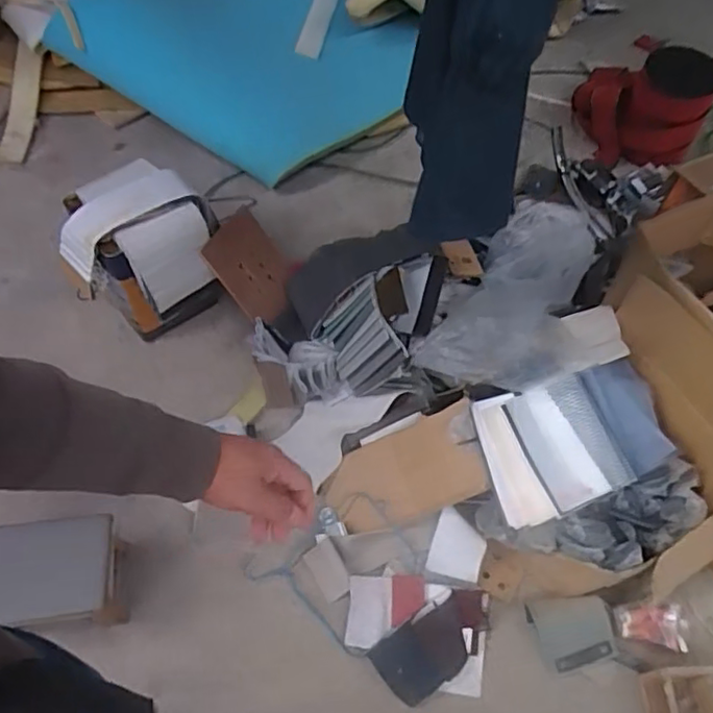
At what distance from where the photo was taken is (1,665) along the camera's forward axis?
0.427 m

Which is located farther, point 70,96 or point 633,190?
point 70,96

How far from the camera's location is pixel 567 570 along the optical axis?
1.381 m

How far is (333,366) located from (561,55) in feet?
4.922

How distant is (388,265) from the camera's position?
5.037ft

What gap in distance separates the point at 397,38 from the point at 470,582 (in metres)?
1.614

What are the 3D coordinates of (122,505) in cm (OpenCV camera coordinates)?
(-51.0, 32.4, 141.5)

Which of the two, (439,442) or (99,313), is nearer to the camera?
(439,442)

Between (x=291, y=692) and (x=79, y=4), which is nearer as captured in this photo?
(x=291, y=692)

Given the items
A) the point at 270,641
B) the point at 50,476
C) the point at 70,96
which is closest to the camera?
the point at 50,476

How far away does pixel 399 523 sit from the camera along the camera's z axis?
4.635 feet

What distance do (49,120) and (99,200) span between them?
92.4 centimetres

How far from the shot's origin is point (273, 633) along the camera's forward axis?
4.462ft

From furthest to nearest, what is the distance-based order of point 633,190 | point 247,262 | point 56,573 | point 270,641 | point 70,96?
point 70,96 → point 633,190 → point 247,262 → point 270,641 → point 56,573

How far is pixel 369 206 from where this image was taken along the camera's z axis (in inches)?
76.59

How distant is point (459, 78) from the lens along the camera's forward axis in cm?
76.4

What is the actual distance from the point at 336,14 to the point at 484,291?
3.523 feet

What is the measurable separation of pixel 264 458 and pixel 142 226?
41.68 inches

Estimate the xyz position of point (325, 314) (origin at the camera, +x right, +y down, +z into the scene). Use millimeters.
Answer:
(-76, -105, 1615)

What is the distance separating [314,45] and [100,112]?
2.470 ft

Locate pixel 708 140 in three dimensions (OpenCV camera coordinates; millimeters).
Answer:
(1156, -710, 2133)

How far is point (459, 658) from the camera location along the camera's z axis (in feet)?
4.212

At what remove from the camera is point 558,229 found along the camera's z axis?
1659 mm
